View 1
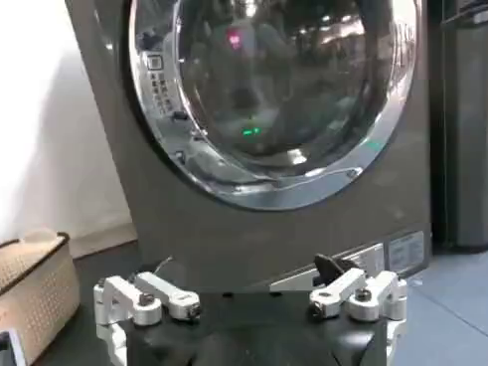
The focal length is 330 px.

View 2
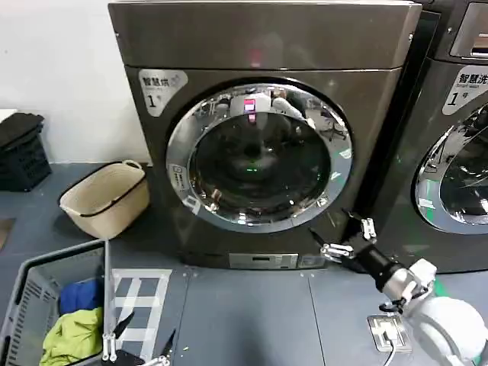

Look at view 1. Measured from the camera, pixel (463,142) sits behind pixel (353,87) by 10.7 cm.
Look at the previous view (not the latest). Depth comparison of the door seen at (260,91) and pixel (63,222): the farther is pixel (63,222).
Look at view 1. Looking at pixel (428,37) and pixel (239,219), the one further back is pixel (428,37).
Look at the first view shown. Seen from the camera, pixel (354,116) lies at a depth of 68.3 cm.
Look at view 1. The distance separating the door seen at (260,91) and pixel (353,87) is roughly 19.7 cm.
